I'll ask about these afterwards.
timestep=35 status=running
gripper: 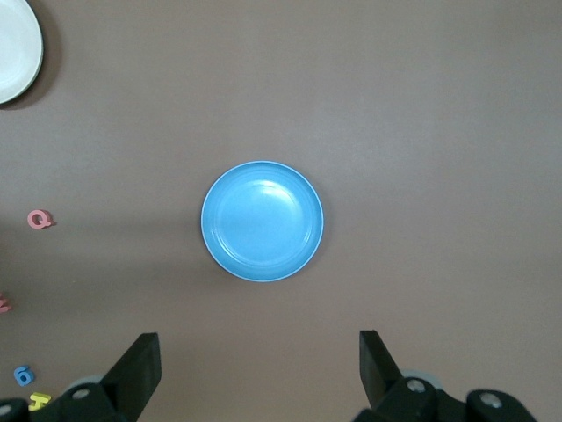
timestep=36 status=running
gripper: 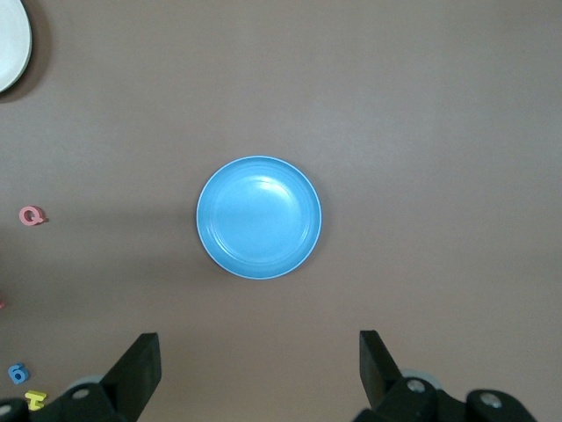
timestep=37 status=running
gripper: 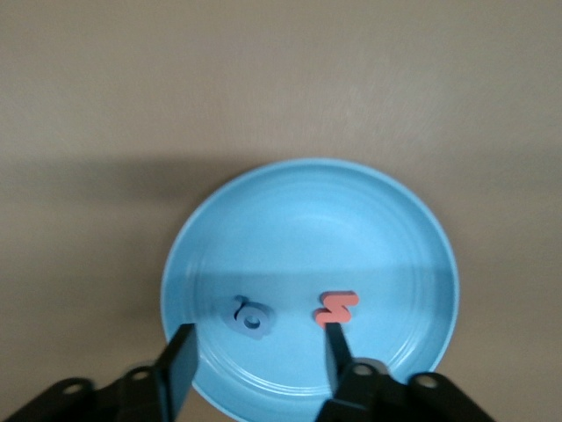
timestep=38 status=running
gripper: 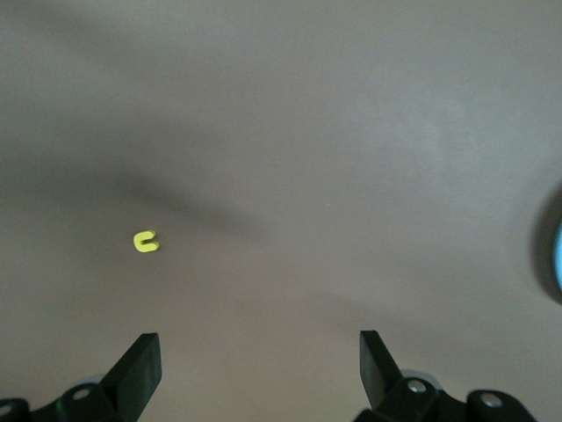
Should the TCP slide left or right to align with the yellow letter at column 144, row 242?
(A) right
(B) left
(B)
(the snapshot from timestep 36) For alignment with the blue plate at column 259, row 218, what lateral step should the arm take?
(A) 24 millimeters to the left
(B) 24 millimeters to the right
(A)
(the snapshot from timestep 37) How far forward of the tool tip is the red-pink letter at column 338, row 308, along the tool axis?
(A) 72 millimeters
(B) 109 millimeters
(A)
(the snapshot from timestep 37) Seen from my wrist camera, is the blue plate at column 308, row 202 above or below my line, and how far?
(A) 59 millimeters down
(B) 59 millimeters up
(B)
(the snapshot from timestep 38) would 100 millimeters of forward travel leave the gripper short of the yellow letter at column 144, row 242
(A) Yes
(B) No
(A)
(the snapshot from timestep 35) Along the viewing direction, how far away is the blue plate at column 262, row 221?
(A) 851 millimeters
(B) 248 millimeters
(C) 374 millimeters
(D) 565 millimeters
(D)
